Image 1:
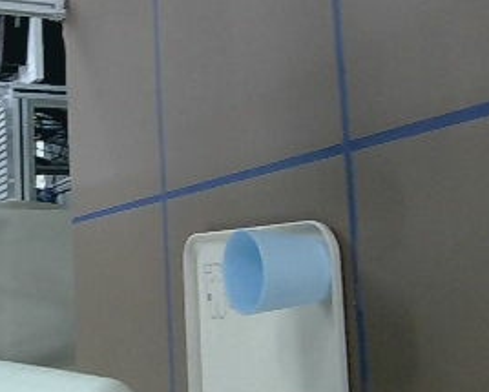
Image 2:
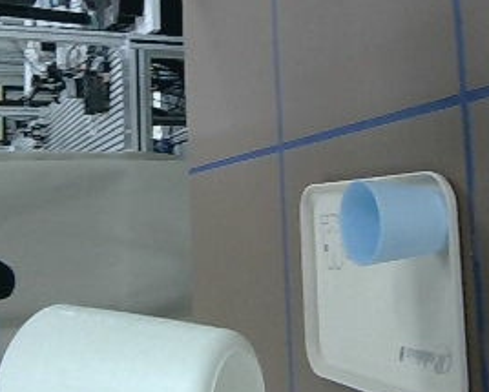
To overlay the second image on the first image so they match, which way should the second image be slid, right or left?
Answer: Left
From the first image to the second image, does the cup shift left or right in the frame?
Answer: Right
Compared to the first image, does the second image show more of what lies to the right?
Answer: No
